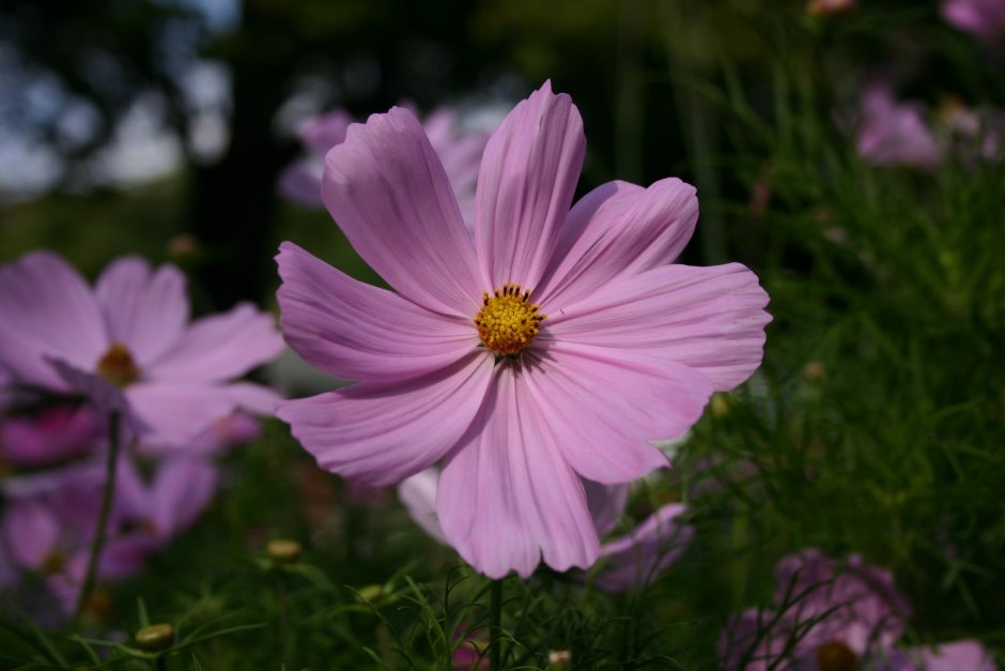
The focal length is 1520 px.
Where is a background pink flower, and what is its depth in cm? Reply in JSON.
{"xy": [437, 133], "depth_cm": 42.9}
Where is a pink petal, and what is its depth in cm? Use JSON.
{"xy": [676, 319], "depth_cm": 24.2}
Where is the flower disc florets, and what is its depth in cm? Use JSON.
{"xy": [508, 320], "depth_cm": 25.6}
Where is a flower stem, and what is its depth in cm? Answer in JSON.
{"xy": [102, 515], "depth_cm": 30.9}
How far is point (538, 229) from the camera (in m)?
0.258
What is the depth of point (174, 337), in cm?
37.2
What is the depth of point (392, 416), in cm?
23.6
